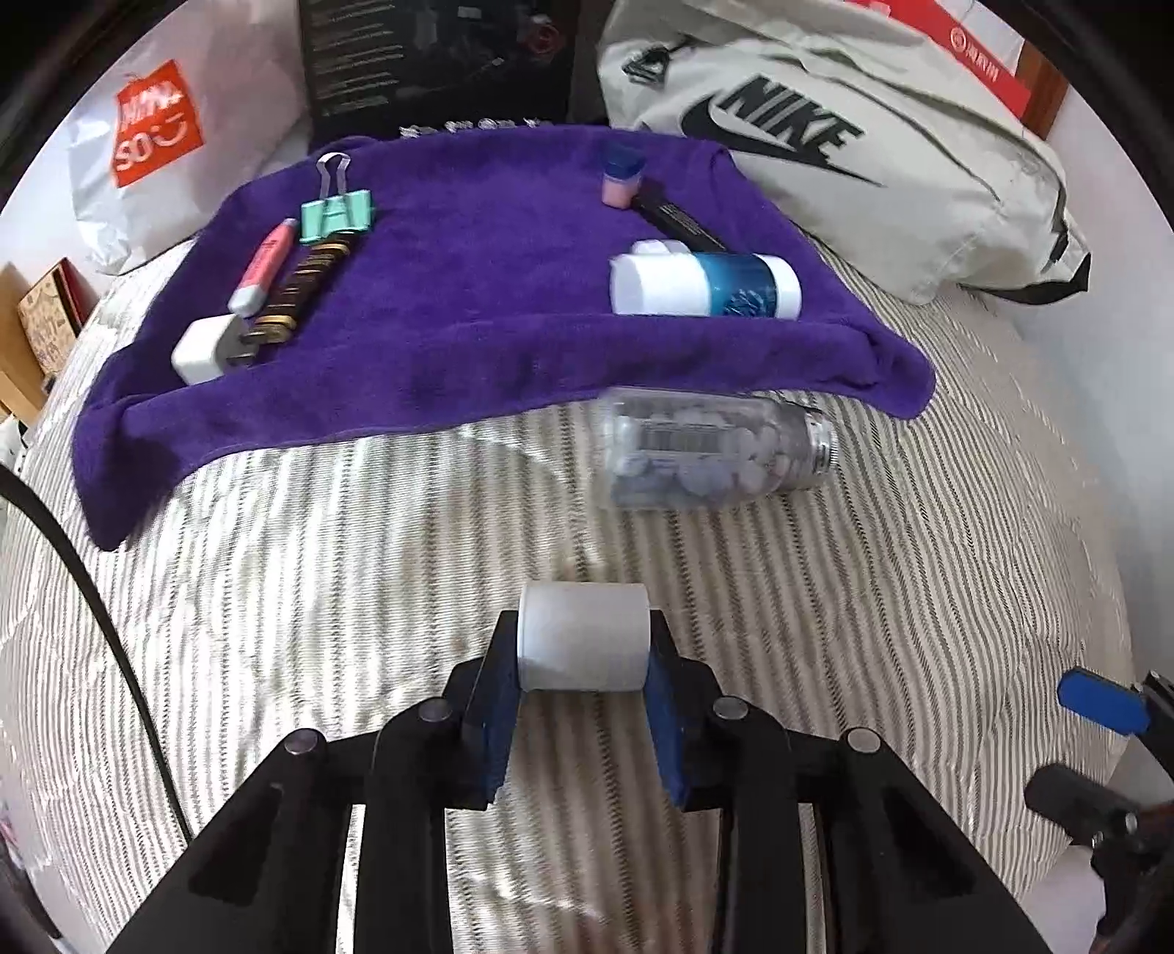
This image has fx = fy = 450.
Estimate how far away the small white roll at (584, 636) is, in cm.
10.5
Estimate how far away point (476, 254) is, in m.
0.19
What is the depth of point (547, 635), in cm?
10.2
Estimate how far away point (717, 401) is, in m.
0.13
